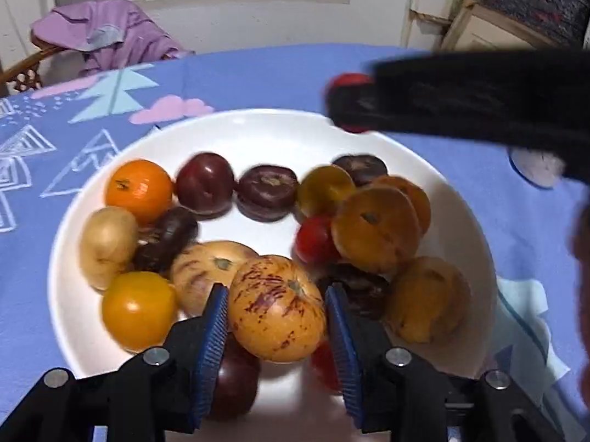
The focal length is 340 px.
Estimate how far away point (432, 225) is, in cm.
21.6
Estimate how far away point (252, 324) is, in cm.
10.7
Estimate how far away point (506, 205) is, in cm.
26.3
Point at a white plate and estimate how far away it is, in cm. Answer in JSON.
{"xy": [106, 338], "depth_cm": 14.3}
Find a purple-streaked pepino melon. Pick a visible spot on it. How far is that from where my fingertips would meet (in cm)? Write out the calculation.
Where the fingertips would meet: pixel (275, 298), depth ≈ 13.1 cm
Purple-streaked pepino melon: pixel (277, 309), depth ≈ 10.6 cm
Forward = object depth - fingertip depth = 10.6 - 13.1 = -2.5 cm
Right of the fingertips ≈ 0.1 cm
Down from the fingertips ≈ -0.3 cm
Straight-line distance = √(forward² + right² + down²) = √((-2.5)² + 0.1² + (-0.3)²) = 2.5 cm
